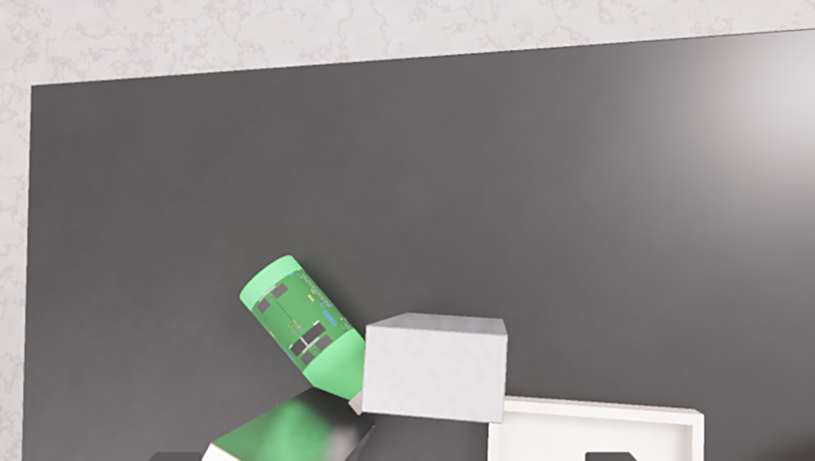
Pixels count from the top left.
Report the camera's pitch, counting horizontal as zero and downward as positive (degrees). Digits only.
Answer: 81
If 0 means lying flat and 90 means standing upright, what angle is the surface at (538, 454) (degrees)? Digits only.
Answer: 0
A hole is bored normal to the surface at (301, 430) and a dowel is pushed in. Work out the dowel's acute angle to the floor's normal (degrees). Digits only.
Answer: 90
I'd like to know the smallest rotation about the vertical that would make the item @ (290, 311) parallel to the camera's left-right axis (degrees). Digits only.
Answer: 48
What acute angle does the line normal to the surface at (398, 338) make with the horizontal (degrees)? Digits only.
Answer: 90
